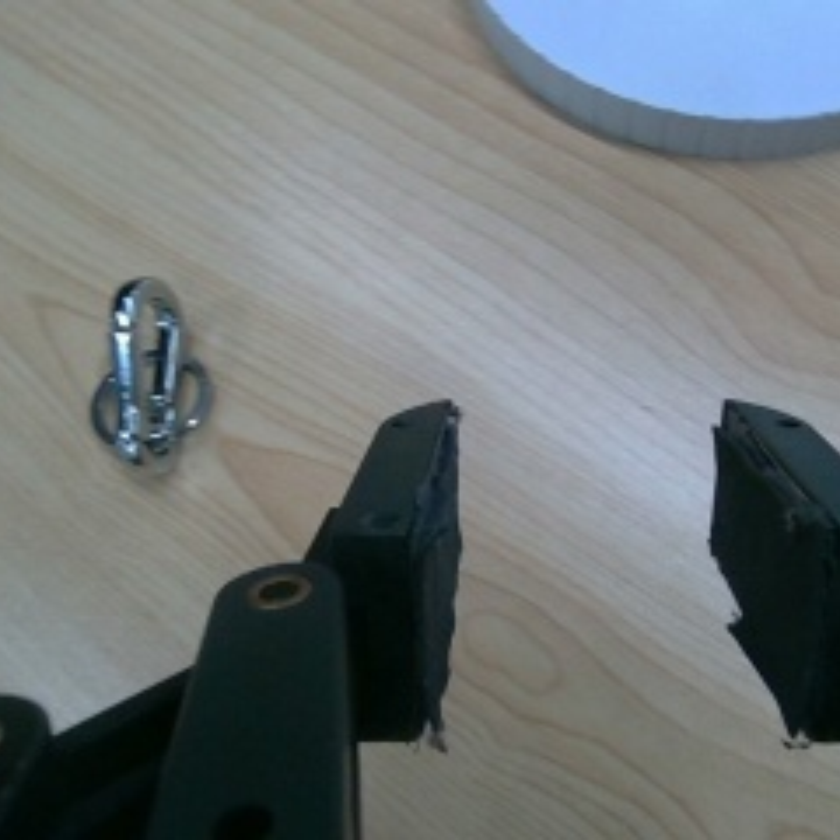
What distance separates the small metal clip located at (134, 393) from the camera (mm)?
184 mm
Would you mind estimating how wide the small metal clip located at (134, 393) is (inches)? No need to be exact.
1 in
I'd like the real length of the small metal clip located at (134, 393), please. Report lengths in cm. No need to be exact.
5 cm
